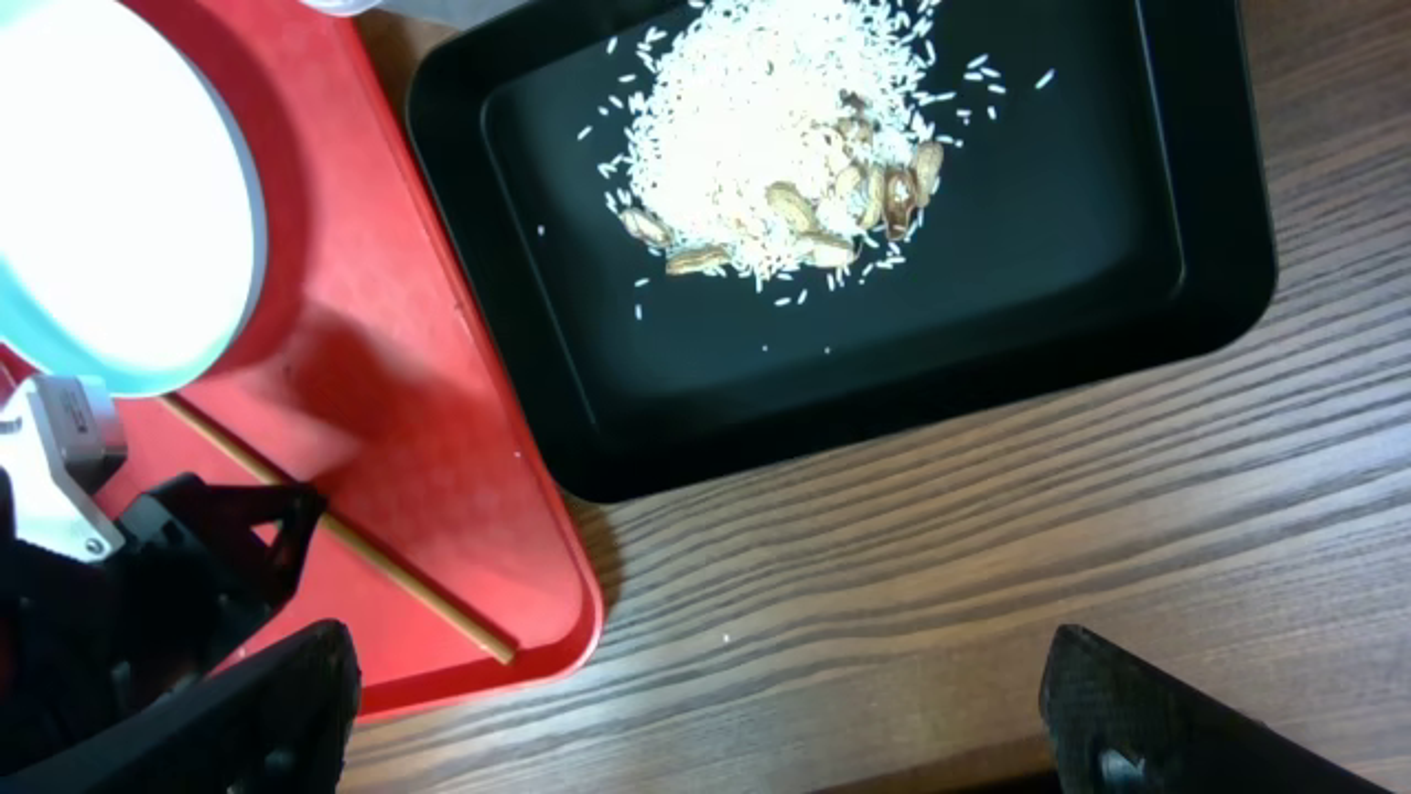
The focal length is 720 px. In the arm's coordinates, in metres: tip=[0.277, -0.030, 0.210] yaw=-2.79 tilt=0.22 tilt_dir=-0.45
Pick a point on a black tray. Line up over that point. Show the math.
Black tray: pixel (1090, 272)
Spot straight below the gripper: (781, 342)
Error right in the image ≈ 0.117 m
Error up in the image ≈ 0.032 m
Image right, in the arm's axes = (cos(yaw), sin(yaw)) = (cos(-2.79), sin(-2.79)) = (-0.939, -0.344)
Image up, in the arm's axes = (-sin(yaw), cos(yaw)) = (0.344, -0.939)
Move = error right * image right + error up * image up = 0.117 * (-0.939, -0.344) + 0.032 * (0.344, -0.939) = (-0.099, -0.070) m
Target = tip + move = (0.277, -0.030) + (-0.099, -0.070) = (0.178, -0.100) m
Distance to move = sqrt((-0.099)^2 + (-0.070)^2) = 0.121 m
Lined up already (within 0.02 m)? 0.121 >= 0.02, so no
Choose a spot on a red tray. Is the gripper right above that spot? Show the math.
Red tray: pixel (356, 387)
Spot straight below the gripper: (781, 342)
Error right in the image ≈ -0.205 m
Error up in the image ≈ -0.030 m
Image right, in the arm's axes = (cos(yaw), sin(yaw)) = (cos(-2.79), sin(-2.79)) = (-0.939, -0.344)
Image up, in the arm's axes = (-sin(yaw), cos(yaw)) = (0.344, -0.939)
Move = error right * image right + error up * image up = -0.205 * (-0.939, -0.344) + (-0.030) * (0.344, -0.939) = (0.182, 0.099) m
Target = tip + move = (0.277, -0.030) + (0.182, 0.099) = (0.459, 0.069) m
Distance to move = sqrt(0.182^2 + 0.099^2) = 0.207 m
Lined up (within 0.02 m)? 0.207 >= 0.02, so no
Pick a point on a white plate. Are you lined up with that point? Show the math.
White plate: pixel (135, 241)
Spot straight below the gripper: (781, 342)
Error right in the image ≈ -0.314 m
Error up in the image ≈ 0.038 m
Image right, in the arm's axes = (cos(yaw), sin(yaw)) = (cos(-2.79), sin(-2.79)) = (-0.939, -0.344)
Image up, in the arm's axes = (-sin(yaw), cos(yaw)) = (0.344, -0.939)
Move = error right * image right + error up * image up = -0.314 * (-0.939, -0.344) + 0.038 * (0.344, -0.939) = (0.308, 0.072) m
Target = tip + move = (0.277, -0.030) + (0.308, 0.072) = (0.585, 0.042) m
Distance to move = sqrt(0.308^2 + 0.072^2) = 0.316 m
Lined up (within 0.02 m)? 0.316 >= 0.02, so no
